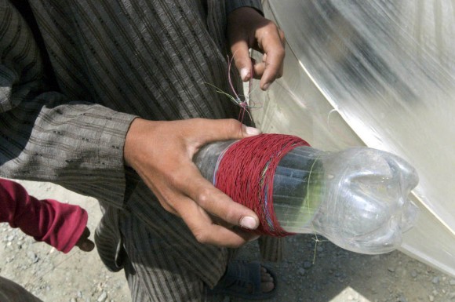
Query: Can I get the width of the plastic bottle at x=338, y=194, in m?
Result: 0.079 m
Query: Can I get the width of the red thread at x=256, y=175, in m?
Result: 0.080 m
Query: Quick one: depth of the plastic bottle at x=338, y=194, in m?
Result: 0.553 m
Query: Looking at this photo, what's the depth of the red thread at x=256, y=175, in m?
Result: 0.556 m
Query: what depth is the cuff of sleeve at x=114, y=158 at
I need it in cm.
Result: 60.7 cm
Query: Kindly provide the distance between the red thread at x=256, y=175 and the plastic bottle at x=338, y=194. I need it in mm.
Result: 70 mm
